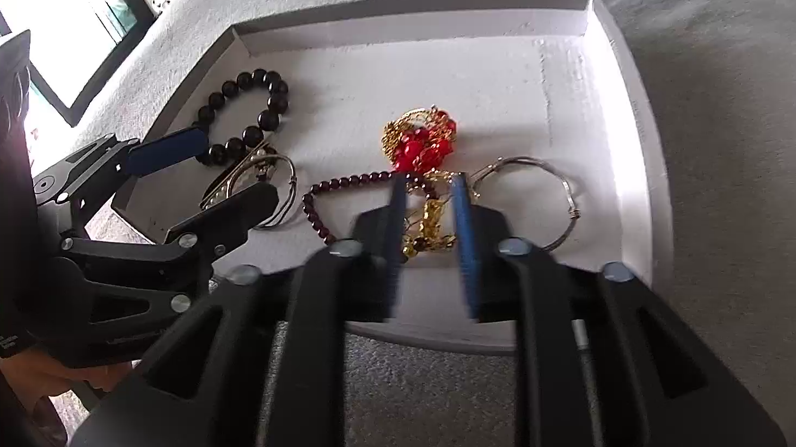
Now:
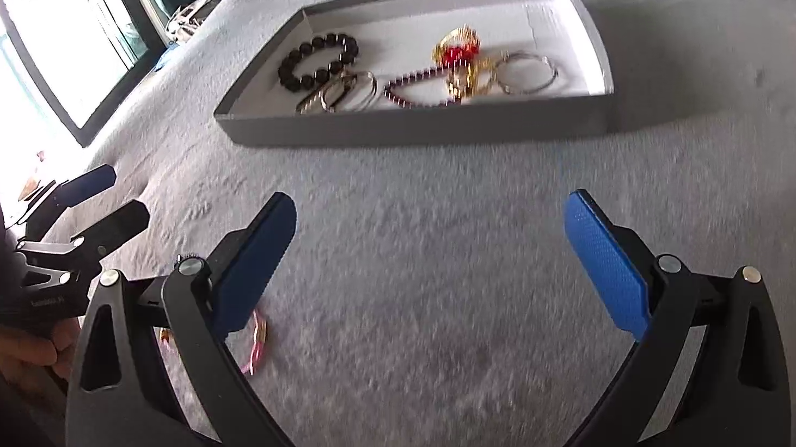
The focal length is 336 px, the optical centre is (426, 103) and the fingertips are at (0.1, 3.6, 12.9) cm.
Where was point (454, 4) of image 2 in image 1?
[432, 31]
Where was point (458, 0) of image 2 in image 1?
[438, 25]
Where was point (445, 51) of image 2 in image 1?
[399, 142]
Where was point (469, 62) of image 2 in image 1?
[431, 179]
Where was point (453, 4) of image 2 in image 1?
[431, 31]
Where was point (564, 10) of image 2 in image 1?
[600, 65]
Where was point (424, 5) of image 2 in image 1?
[390, 30]
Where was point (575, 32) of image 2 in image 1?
[614, 119]
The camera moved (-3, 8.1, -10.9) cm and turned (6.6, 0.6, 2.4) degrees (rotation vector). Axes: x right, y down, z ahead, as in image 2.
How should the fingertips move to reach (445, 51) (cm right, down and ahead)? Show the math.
In image 1: (399, 142)
Lens distortion: small
Without the rotation = (399, 142) rotated by (-6.6, -0.6, -2.4) degrees = (397, 183)
Shift in y = 183 − 51 = 132 px
Pixels from centre = 183 − 103 = 80 px
Depth = (focal length × move down − pixels from centre × move ahead) / shift = (336 × 8.1 − 80 × (-10.9)) / 132 = (2721.6 − (-872)) / 132 = 3593.6 / 132 = 27.2 cm
Right of the camera = (x − centre x) × depth / focal length = (445 − 426) × 27.2 / 336 = 1.5 cm
Down from the camera = (y − centre y) × depth / focal length = (51 − 103) × 27.2 / 336 = -4.2 cm
Offset = (right, down, depth) − fingertips = (1.5, -4.2, 27.2) − (0.1, 3.6, 12.9) = (1.4, -7.8, 14.3) cm
Between the fingers? no
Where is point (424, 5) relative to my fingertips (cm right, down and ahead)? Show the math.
In image 1: (390, 30)
Lens distortion: small
Without the rotation = (390, 30) rotated by (-6.6, -0.6, -2.4) degrees = (385, 71)
Shift in y = 71 − 5 = 66 px
Pixels from centre = 71 − 103 = -32 px
Depth = (focal length × move down − pixels from centre × move ahead) / shift = (336 × 8.1 − (-32) × (-10.9)) / 66 = (2721.6 − 348.8) / 66 = 2372.8 / 66 = 36.0 cm
Right of the camera ≈ -0.2 cm
Down from the camera ≈ -10.8 cm
Offset = (right, down, depth) − fingertips = (-0.2, -10.8, 36.0) − (0.1, 3.6, 12.9) = (-0.3, -14.4, 23.1) cm
Between the fingers? no
